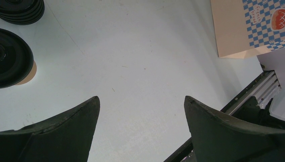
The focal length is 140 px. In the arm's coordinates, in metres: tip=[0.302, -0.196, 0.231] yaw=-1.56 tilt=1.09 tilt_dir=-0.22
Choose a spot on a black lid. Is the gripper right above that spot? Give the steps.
Black lid: pixel (12, 57)
Going straight down, the gripper lands at: (106, 102)
Offset right in the picture ≈ -0.152 m
Offset up in the picture ≈ 0.062 m
Picture right, in the arm's axes = (cos(yaw), sin(yaw)) = (cos(-1.56), sin(-1.56)) = (0.011, -1.000)
Picture up, in the arm's axes = (-sin(yaw), cos(yaw)) = (1.000, 0.011)
Move = offset right × picture right + offset up × picture up = -0.152 × (0.011, -1.000) + 0.062 × (1.000, 0.011) = (0.060, 0.153) m
New position = tip + move = (0.302, -0.196) + (0.060, 0.153) = (0.362, -0.043) m
Distance to move = √(0.060² + 0.153²) = 0.164 m
Lined up (within 0.02 m)? 0.164 ≥ 0.02, so no
